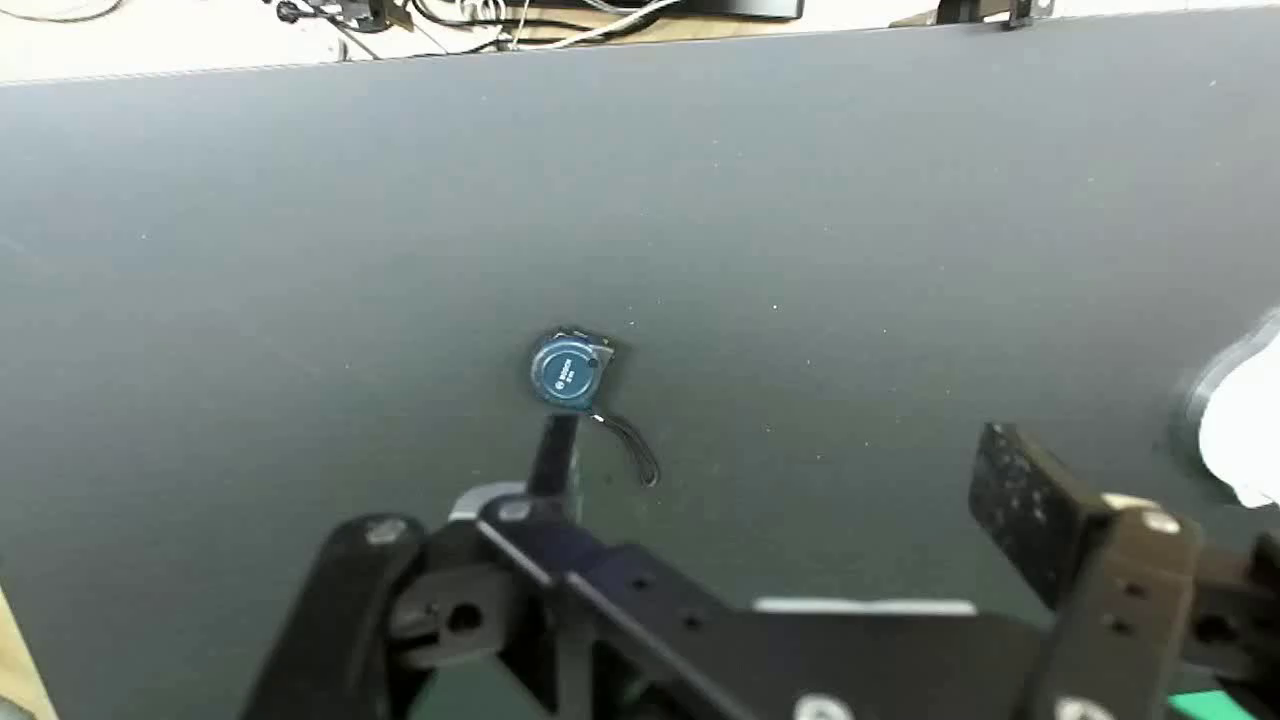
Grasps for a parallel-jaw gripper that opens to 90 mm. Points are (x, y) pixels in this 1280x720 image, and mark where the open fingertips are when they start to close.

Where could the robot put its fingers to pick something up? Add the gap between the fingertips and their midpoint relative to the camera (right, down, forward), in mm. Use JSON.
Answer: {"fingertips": [[521, 361], [622, 362]], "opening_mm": 83, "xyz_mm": [-60, -1, 612]}

